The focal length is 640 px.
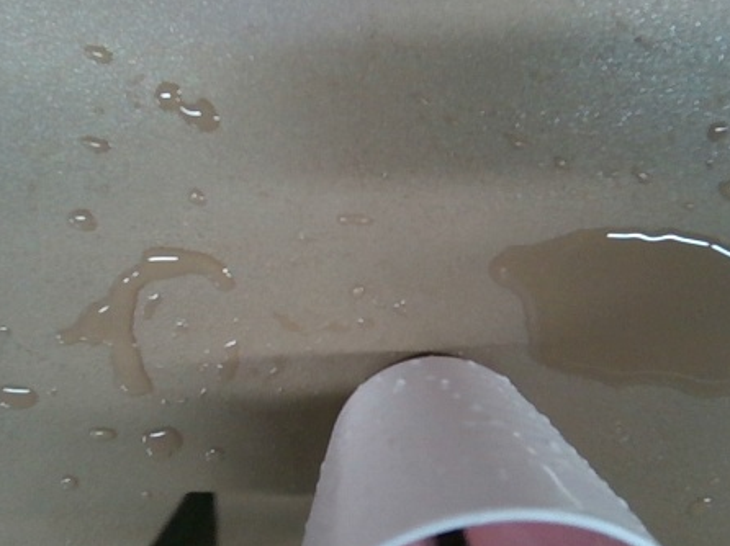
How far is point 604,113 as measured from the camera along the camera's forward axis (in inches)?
6.27

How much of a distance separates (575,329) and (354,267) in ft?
0.210

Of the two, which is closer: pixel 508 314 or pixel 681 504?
pixel 508 314

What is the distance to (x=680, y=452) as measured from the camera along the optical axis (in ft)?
0.619

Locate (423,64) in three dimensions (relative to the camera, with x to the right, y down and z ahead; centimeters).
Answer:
(1.4, -5.0, 15.5)

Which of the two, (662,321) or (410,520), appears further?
(662,321)

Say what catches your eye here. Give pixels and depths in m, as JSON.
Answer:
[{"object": "wet puddle", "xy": [698, 313], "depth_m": 0.176}]

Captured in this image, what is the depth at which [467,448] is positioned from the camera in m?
0.119

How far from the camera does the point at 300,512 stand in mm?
191

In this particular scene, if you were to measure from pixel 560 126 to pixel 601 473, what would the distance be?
0.104m

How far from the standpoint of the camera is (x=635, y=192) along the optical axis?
16.5 centimetres

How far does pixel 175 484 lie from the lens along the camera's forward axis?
0.187 metres

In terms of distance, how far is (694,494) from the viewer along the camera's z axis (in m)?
0.194

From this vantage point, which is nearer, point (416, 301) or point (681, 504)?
point (416, 301)

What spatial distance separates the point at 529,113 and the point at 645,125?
3.0cm

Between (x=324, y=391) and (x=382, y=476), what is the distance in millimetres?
65

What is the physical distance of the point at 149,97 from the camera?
155mm

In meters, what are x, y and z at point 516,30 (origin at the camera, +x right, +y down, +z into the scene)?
(0.036, -0.057, 0.153)
